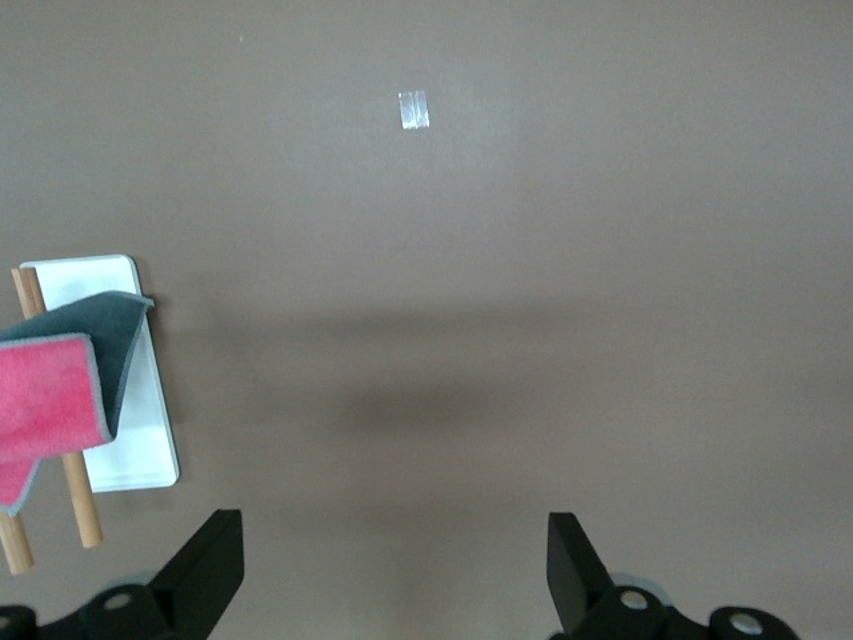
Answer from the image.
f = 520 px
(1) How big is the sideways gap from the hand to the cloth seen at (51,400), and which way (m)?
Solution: 0.283 metres to the left.
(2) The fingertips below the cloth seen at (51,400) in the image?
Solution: Yes.
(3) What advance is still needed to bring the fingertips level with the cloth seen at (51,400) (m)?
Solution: 0.230 metres.
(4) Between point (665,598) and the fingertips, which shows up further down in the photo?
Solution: Point (665,598).
